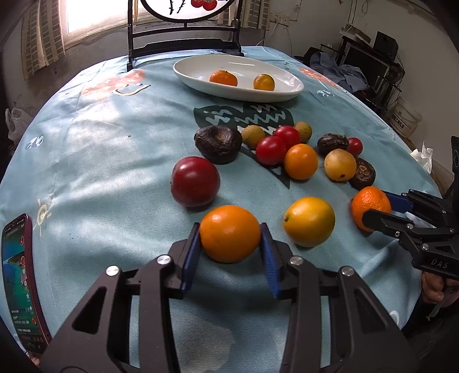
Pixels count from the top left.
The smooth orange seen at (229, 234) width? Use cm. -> about 3.8 cm
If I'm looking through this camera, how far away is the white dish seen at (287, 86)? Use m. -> about 0.323 m
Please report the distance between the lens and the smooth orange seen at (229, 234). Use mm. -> about 97 mm
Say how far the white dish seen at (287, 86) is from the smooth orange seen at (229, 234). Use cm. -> about 34.8 cm
